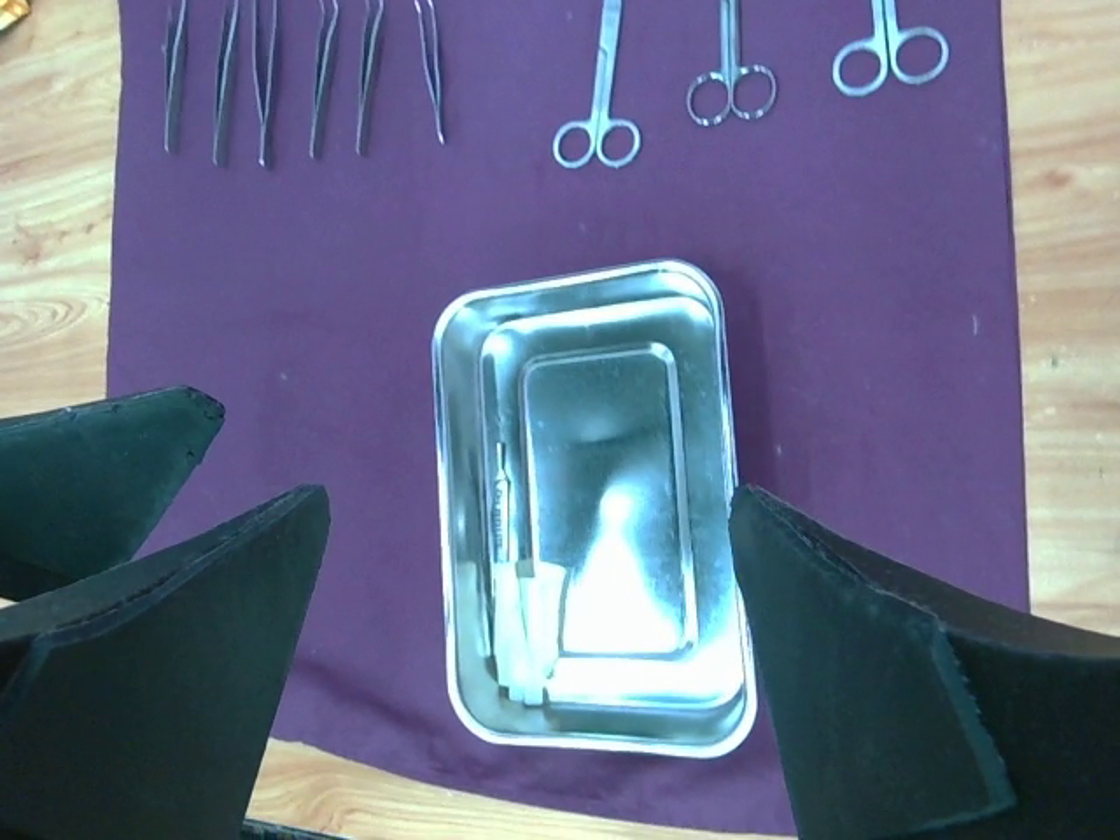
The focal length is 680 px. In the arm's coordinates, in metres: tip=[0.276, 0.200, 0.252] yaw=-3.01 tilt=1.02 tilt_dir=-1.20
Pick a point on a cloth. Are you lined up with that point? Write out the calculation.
Cloth: pixel (286, 289)
Spot straight below the gripper: (699, 496)
Gap right in the picture ~ -0.280 m
Gap up in the picture ~ 0.141 m
Picture right, in the arm's axes = (cos(yaw), sin(yaw)) = (cos(-3.01), sin(-3.01)) = (-0.991, -0.131)
Picture up, in the arm's axes = (-sin(yaw), cos(yaw)) = (0.131, -0.991)
Move = gap right * picture right + gap up * picture up = -0.280 * (-0.991, -0.131) + 0.141 * (0.131, -0.991) = (0.296, -0.103) m
New position = tip + move = (0.276, 0.200) + (0.296, -0.103) = (0.572, 0.097) m
Length of the move = sqrt(0.296**2 + (-0.103)**2) = 0.313 m
Lined up (within 0.02 m)? 0.313 >= 0.02, so no
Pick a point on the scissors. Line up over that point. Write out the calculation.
Scissors: pixel (888, 39)
Spot straight below the gripper: (699, 496)
Gap right in the picture ~ 0.104 m
Gap up in the picture ~ 0.235 m
Picture right, in the arm's axes = (cos(yaw), sin(yaw)) = (cos(-3.01), sin(-3.01)) = (-0.991, -0.131)
Picture up, in the arm's axes = (-sin(yaw), cos(yaw)) = (0.131, -0.991)
Move = gap right * picture right + gap up * picture up = 0.104 * (-0.991, -0.131) + 0.235 * (0.131, -0.991) = (-0.072, -0.247) m
New position = tip + move = (0.276, 0.200) + (-0.072, -0.247) = (0.204, -0.047) m
Length of the move = sqrt((-0.072)**2 + (-0.247)**2) = 0.257 m
Lined up before moving (within 0.02 m)? 0.257 >= 0.02, so no
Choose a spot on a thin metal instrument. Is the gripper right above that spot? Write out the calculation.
Thin metal instrument: pixel (732, 70)
Spot straight below the gripper: (699, 496)
Gap right in the picture ~ 0.025 m
Gap up in the picture ~ 0.235 m
Picture right, in the arm's axes = (cos(yaw), sin(yaw)) = (cos(-3.01), sin(-3.01)) = (-0.991, -0.131)
Picture up, in the arm's axes = (-sin(yaw), cos(yaw)) = (0.131, -0.991)
Move = gap right * picture right + gap up * picture up = 0.025 * (-0.991, -0.131) + 0.235 * (0.131, -0.991) = (0.006, -0.236) m
New position = tip + move = (0.276, 0.200) + (0.006, -0.236) = (0.282, -0.036) m
Length of the move = sqrt(0.006**2 + (-0.236)**2) = 0.236 m
Lined up (within 0.02 m)? 0.236 >= 0.02, so no
